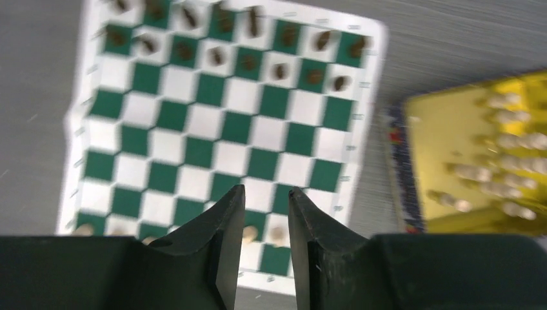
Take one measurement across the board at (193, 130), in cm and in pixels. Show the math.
Actual size ≈ 34.0 cm
Edge pixels: (70, 107), (361, 162)
Size in the image = √((361 - 70)² + (162 - 107)²) = 296 px
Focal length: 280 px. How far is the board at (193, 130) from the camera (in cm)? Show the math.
Depth = focal length × actual size / size in the image = 280 × 34.0 / 296 = 32.2 cm
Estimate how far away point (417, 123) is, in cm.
32.4
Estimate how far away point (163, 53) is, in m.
0.313
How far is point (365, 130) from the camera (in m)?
0.325
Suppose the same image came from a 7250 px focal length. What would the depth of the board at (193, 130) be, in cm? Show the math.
Depth = focal length × actual size / size in the image = 7250 × 34.0 / 296 = 832.8 cm
